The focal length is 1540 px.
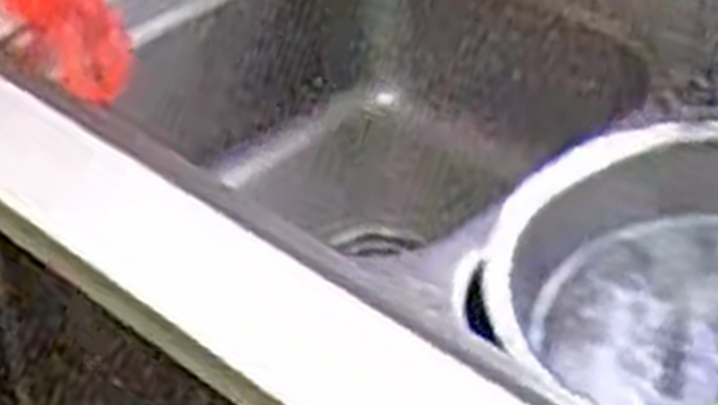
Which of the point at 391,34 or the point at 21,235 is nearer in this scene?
the point at 21,235

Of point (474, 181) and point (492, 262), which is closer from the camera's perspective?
point (492, 262)

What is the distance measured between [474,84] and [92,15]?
0.57m

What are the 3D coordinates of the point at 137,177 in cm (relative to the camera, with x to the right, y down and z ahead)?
(-15.8, -1.8, 109.3)

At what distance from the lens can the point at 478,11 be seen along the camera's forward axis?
1529mm

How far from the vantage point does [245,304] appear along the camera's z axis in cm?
104.2

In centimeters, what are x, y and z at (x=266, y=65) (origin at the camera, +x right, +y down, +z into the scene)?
(-9.3, -13.8, 154.3)

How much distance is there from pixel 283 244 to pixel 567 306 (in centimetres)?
19.6

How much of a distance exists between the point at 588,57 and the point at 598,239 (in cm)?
46.2

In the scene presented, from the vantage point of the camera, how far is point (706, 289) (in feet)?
3.55

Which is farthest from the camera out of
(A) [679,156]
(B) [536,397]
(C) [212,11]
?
(C) [212,11]

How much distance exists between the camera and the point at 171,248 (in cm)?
107.0

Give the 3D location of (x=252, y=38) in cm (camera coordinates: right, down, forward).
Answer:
(-10.2, -15.7, 146.4)

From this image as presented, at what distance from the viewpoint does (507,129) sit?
1.68 metres

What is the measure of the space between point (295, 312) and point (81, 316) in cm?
30.6

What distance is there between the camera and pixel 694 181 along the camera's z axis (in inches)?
43.26

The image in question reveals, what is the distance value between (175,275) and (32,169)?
0.16 meters

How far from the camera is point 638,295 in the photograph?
1.12 metres

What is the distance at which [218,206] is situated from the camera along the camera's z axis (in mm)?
1051

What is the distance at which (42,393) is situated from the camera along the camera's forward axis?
1322 millimetres

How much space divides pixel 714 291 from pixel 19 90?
54.5 cm

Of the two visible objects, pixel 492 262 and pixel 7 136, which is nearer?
pixel 492 262

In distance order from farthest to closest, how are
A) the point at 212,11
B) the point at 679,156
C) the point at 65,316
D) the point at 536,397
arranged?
the point at 212,11 → the point at 65,316 → the point at 679,156 → the point at 536,397
